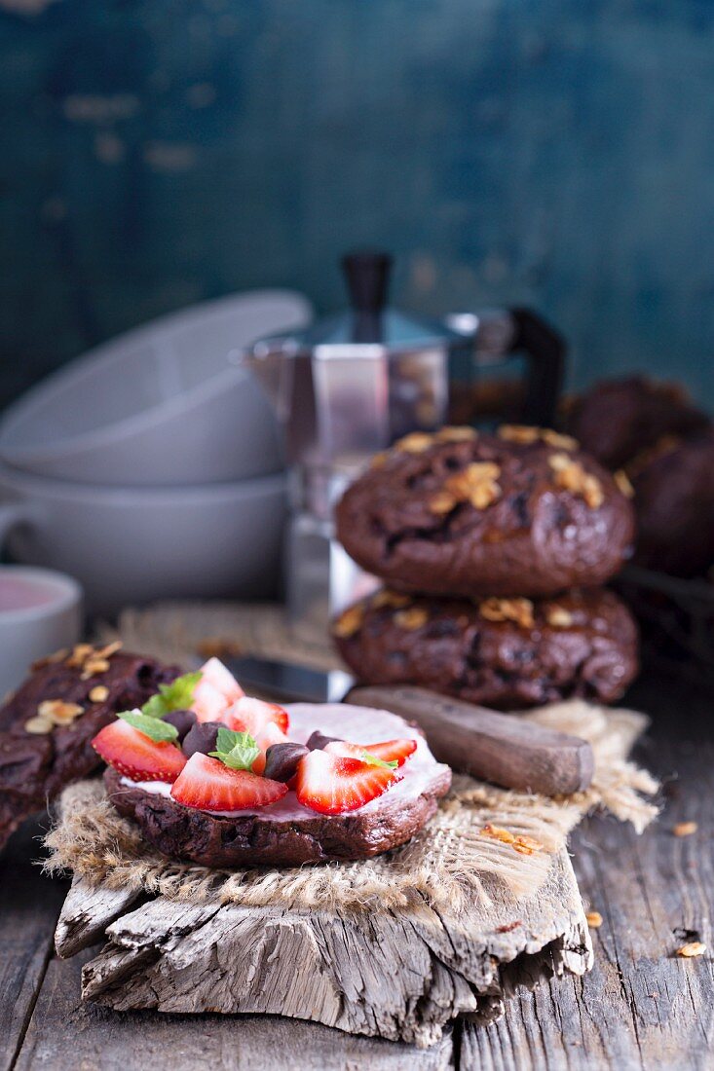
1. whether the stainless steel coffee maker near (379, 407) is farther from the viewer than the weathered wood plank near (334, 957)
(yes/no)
Yes
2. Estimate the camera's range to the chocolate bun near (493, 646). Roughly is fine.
Around 63 centimeters.
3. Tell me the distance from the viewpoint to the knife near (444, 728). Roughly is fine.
I'd say 57 centimeters.
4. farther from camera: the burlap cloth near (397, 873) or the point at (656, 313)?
Probably the point at (656, 313).
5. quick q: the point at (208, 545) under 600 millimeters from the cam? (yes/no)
No
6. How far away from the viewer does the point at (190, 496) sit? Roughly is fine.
The depth is 80 centimeters.
